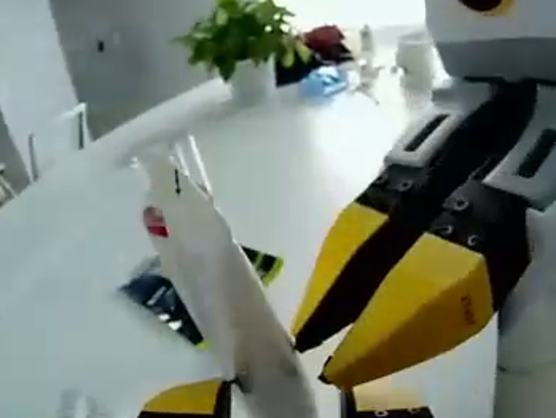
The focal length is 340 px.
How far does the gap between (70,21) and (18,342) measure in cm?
334.2

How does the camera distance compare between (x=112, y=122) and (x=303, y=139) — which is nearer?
(x=303, y=139)

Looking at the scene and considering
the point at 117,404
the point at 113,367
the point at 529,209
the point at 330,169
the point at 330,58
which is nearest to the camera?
the point at 529,209

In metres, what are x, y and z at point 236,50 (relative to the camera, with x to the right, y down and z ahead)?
(-0.111, -0.439, 0.857)

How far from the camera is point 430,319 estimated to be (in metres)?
0.071

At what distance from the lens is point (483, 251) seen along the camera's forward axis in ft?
0.226

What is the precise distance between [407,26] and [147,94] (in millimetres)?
2140

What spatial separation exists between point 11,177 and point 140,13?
172.0cm

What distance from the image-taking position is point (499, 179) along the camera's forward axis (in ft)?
0.266

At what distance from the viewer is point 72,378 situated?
0.242 metres

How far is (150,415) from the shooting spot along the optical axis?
75 millimetres

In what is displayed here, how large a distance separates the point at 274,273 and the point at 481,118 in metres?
0.241

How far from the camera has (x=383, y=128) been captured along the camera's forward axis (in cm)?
58.1

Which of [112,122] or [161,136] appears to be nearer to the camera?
[161,136]

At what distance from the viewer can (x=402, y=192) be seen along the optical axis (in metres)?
0.103

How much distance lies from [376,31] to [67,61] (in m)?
2.863

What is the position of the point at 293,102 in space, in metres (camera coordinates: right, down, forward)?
(0.042, -0.277, 0.853)

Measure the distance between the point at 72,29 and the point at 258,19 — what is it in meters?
2.766

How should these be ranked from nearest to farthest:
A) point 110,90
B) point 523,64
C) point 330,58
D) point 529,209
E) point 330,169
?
point 529,209, point 523,64, point 330,169, point 330,58, point 110,90

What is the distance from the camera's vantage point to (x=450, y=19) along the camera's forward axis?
0.348 ft

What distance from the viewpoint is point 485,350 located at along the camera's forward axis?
197 mm

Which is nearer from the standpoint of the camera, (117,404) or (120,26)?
(117,404)

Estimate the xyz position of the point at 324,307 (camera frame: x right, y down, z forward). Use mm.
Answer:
(14, 29, 97)
